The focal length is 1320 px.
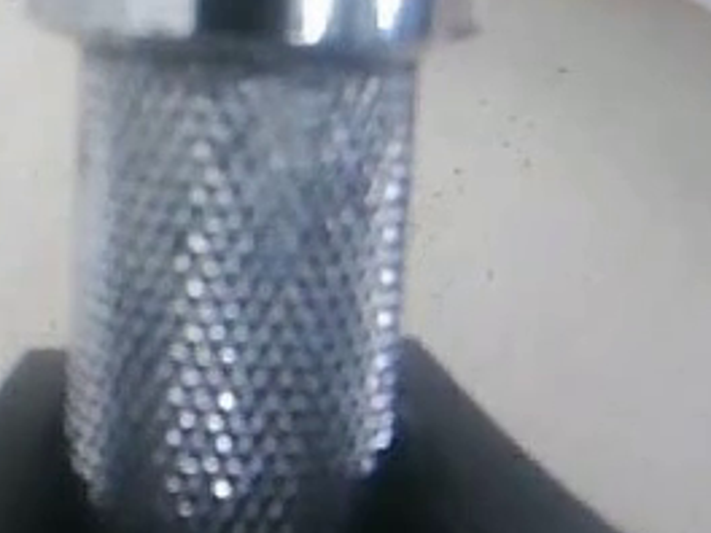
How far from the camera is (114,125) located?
0.291 ft

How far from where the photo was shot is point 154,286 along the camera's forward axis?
0.089m

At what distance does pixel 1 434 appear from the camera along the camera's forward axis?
9.8 cm

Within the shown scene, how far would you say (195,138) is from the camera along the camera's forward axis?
0.283 ft

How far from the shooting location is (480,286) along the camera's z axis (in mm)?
197

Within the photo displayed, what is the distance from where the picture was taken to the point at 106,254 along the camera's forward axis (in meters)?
0.092

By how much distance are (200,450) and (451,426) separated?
0.021 meters

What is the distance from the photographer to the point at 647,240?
195 mm

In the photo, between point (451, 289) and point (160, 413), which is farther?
point (451, 289)

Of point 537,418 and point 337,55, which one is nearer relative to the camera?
point 337,55

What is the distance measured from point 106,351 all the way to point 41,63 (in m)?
0.146

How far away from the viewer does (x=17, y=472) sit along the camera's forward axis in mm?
92

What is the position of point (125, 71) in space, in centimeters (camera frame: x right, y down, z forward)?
(-1.5, -1.3, 8.7)

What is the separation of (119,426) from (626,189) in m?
0.121

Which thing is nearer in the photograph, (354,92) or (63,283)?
(354,92)

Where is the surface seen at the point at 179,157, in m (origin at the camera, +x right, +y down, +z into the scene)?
(-0.012, -0.007, 0.087)

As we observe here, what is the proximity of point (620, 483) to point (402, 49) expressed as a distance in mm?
109

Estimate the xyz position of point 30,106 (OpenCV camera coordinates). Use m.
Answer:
(-0.056, -0.028, 0.225)

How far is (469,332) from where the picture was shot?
0.641 feet

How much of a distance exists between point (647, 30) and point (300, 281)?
131 mm
